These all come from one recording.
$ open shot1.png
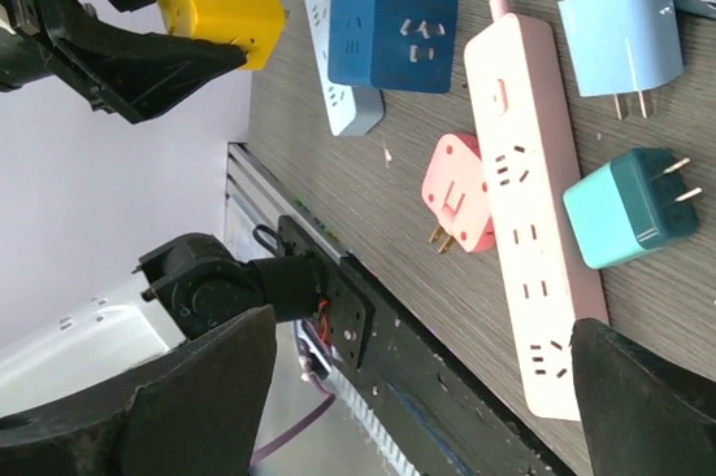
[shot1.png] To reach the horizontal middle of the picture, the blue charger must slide left.
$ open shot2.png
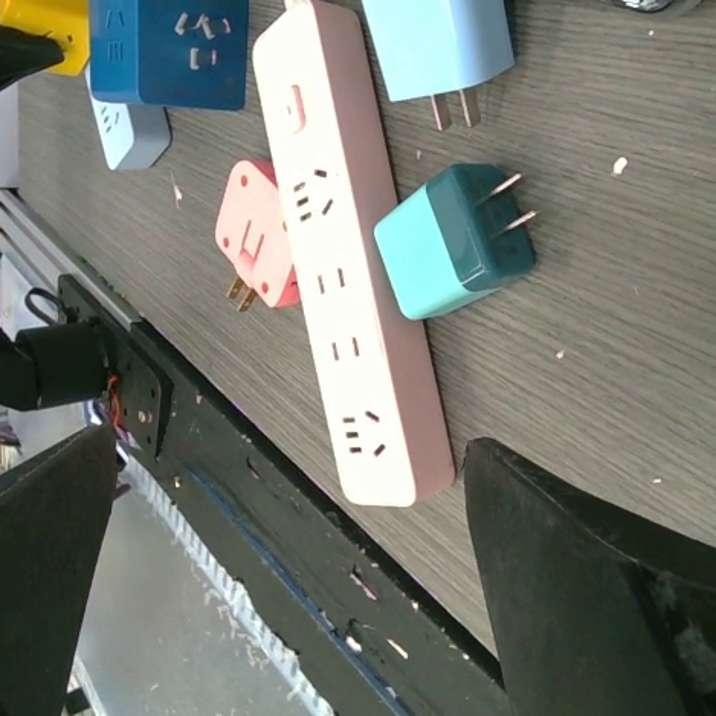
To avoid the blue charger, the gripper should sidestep right.
